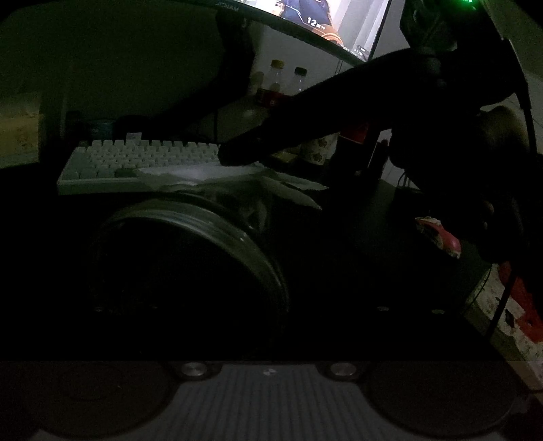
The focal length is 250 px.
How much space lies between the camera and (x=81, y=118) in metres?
0.328

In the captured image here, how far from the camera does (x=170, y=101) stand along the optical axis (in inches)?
16.21

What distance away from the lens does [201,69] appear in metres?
0.409

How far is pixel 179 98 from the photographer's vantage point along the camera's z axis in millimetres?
418

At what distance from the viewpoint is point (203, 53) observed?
389 millimetres

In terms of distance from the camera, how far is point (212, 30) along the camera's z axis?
36.9cm

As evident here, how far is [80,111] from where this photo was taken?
321mm

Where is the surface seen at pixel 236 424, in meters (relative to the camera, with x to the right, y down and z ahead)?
(-0.007, 0.044, 0.045)

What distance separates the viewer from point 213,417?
4.7 cm

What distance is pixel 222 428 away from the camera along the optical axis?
4.3 cm

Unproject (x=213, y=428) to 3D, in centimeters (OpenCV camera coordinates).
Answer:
(-1.2, 4.4, 4.3)

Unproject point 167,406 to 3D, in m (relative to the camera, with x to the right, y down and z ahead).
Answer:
(-0.025, 0.043, 0.048)
